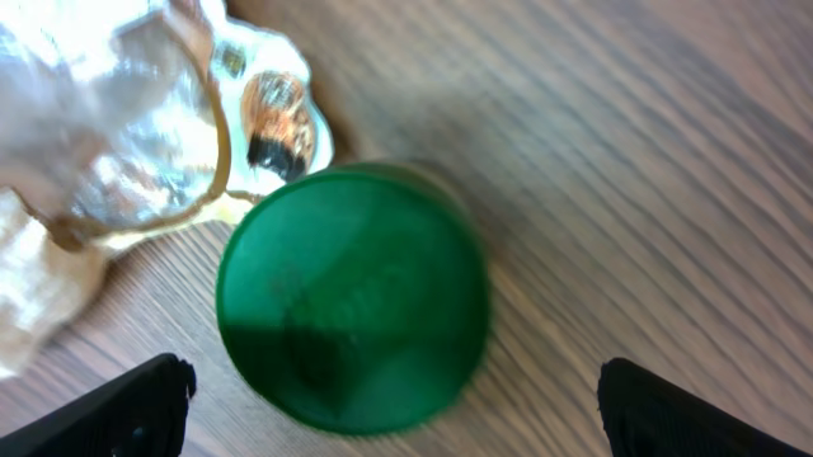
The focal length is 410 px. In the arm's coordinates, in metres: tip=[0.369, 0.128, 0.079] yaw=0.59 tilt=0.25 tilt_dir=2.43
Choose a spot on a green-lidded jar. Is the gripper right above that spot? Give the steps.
Green-lidded jar: at (353, 312)
Spot straight below the gripper: (402, 374)
Offset right in the picture ~ -0.011 m
Offset up in the picture ~ 0.014 m
Picture right, in the arm's axes = (cos(yaw), sin(yaw)) = (cos(0.59), sin(0.59)) = (0.831, 0.556)
Picture up, in the arm's axes = (-sin(yaw), cos(yaw)) = (-0.556, 0.831)
Move = offset right * picture right + offset up * picture up = -0.011 * (0.831, 0.556) + 0.014 * (-0.556, 0.831) = (-0.017, 0.006) m
Target = tip + move = (0.369, 0.128) + (-0.017, 0.006) = (0.352, 0.134) m
Distance to move = sqrt((-0.017)**2 + 0.006**2) = 0.018 m
Lined up (within 0.02 m)? 0.018 < 0.02, so yes
